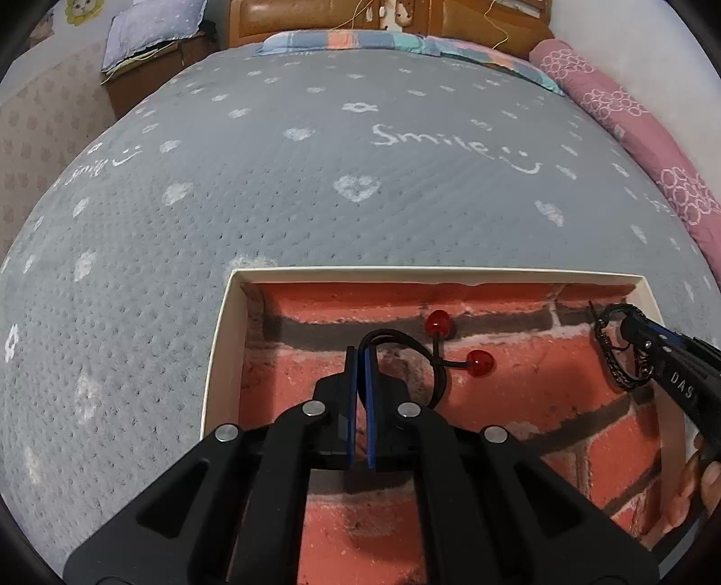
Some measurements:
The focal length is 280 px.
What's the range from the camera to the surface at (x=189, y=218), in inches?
8.3 inches

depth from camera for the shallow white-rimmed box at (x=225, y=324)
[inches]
4.9 inches

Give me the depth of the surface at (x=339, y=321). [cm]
15.8 centimeters

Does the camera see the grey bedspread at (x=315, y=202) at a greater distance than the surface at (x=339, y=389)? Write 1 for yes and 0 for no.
1

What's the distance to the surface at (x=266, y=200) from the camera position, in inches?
8.8 inches

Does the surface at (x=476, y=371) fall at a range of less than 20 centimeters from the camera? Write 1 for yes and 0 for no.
1

